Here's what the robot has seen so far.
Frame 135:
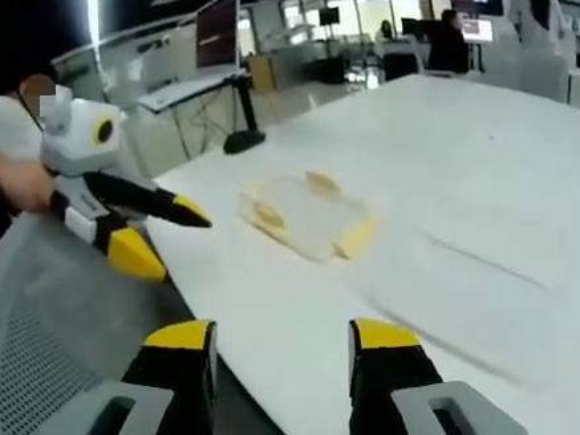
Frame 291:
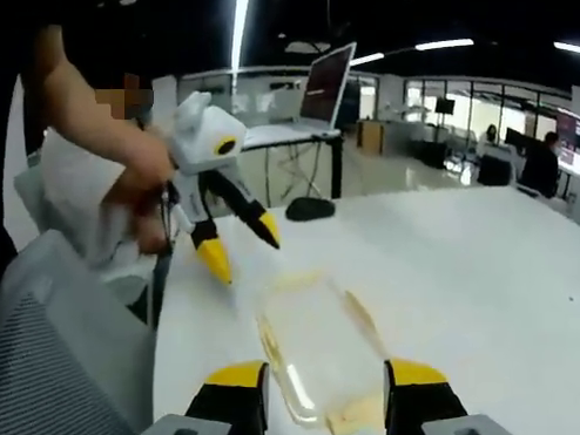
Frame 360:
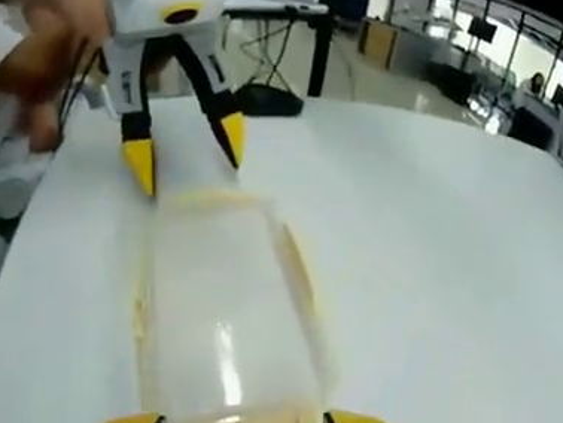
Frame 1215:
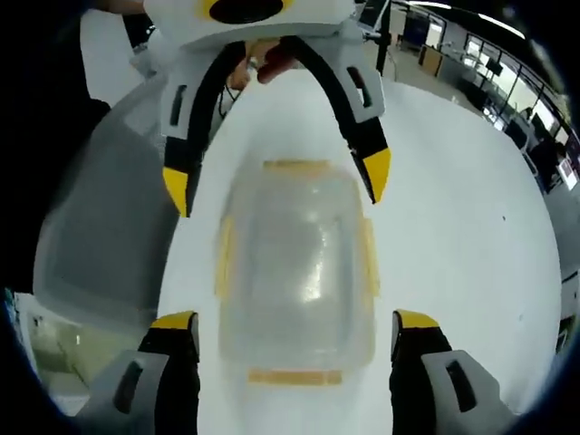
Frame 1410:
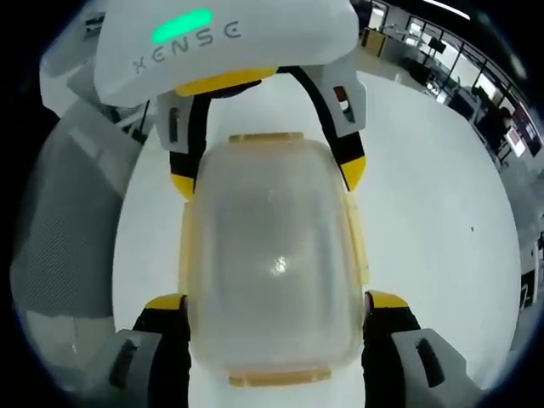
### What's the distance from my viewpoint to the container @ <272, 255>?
13.0 cm.

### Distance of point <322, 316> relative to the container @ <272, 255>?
6.0 cm.

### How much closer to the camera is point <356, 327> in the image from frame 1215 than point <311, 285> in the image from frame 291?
14.3 cm.

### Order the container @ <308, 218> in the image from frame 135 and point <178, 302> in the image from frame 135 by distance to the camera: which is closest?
Point <178, 302> in the image from frame 135.

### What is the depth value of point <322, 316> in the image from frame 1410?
11.0 cm.

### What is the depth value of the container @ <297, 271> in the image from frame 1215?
20.3 cm.

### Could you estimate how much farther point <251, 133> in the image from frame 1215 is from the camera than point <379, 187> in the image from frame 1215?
18.7 cm.

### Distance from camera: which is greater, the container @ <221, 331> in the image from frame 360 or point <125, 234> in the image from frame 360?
Point <125, 234> in the image from frame 360.

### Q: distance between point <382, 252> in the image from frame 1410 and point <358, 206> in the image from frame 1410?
6.2 cm.

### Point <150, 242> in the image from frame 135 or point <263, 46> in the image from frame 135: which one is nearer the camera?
Point <150, 242> in the image from frame 135.

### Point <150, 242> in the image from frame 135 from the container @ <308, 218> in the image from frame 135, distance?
23.9 cm.

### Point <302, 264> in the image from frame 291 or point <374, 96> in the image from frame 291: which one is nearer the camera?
Point <302, 264> in the image from frame 291.

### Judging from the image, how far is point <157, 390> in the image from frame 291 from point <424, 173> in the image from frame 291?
429.8 cm.

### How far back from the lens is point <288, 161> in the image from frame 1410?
15.0 cm.

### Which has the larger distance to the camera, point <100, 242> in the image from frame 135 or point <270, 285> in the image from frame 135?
Point <270, 285> in the image from frame 135.

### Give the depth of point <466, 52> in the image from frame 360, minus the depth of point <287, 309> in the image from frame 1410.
367.7 cm.

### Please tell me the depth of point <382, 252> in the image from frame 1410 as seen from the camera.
17.5 cm.

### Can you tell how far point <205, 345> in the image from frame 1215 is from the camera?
16.9 cm.

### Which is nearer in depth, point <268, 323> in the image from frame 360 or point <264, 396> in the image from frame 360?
Point <264, 396> in the image from frame 360.

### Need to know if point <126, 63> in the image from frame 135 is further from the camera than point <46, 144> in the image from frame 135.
Yes.

